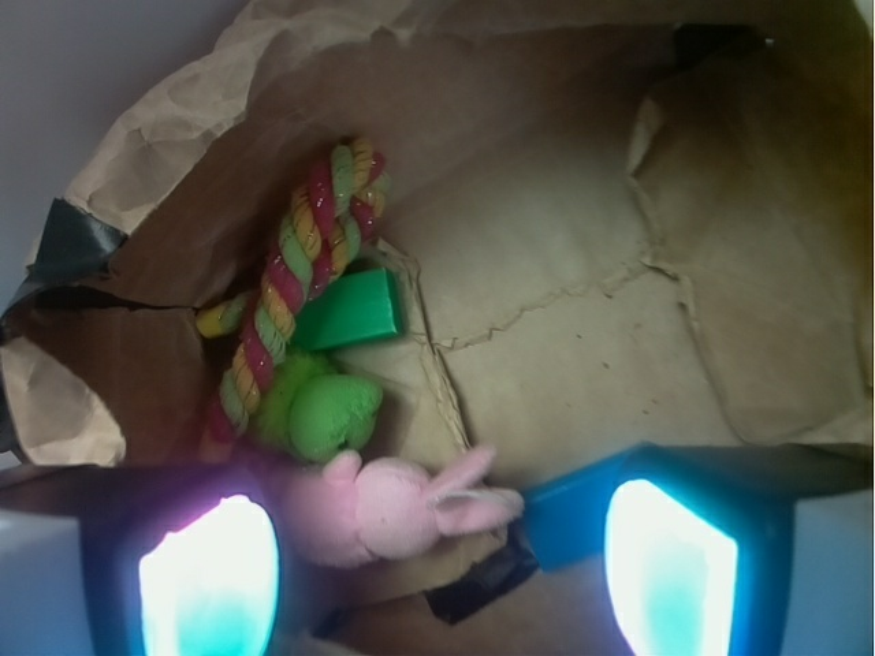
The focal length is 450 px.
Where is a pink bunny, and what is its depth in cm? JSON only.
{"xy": [391, 502], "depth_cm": 16.2}
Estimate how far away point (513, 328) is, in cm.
20.3
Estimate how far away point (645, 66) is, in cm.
19.4
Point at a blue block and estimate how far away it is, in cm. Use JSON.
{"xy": [569, 514], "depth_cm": 18.1}
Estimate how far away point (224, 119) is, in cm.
11.0
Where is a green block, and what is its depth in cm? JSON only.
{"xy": [354, 310], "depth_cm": 19.7}
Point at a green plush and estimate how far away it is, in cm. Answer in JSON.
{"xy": [323, 410], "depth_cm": 17.6}
